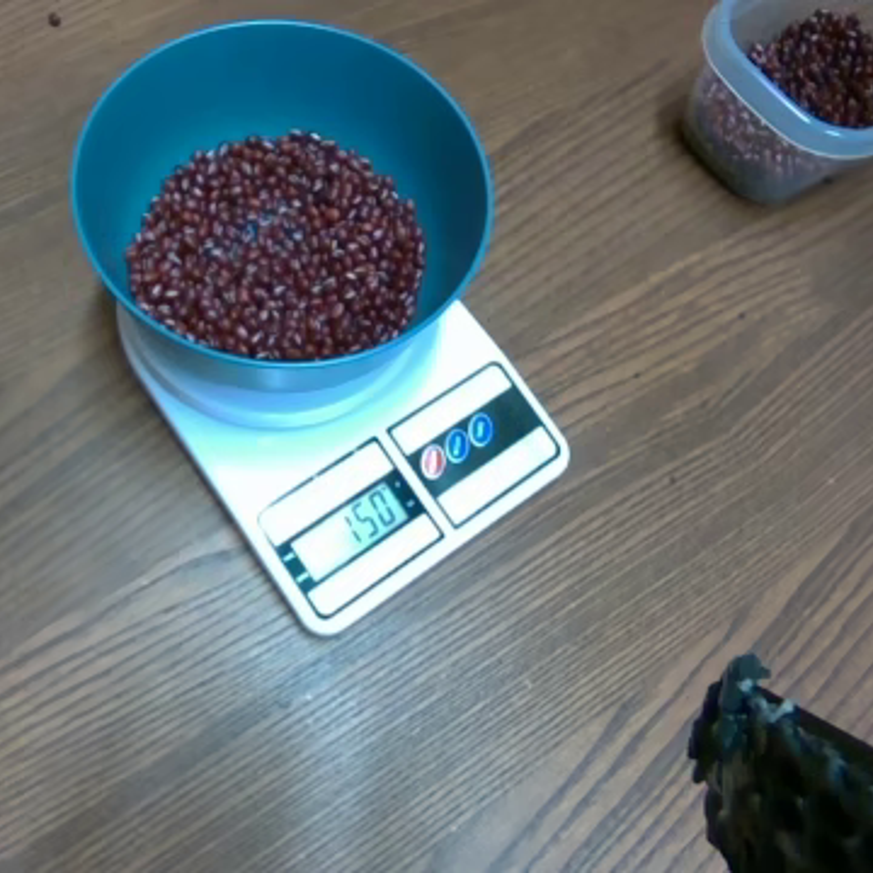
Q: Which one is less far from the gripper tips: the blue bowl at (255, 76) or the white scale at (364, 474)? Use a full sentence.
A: Looking at the blue bowl at (255, 76) and the white scale at (364, 474), the one closer to the robot's fingers is the white scale.
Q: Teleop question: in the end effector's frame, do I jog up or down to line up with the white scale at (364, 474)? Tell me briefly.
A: Move the gripper down.
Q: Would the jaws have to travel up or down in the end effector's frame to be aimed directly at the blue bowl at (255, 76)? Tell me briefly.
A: Move up.
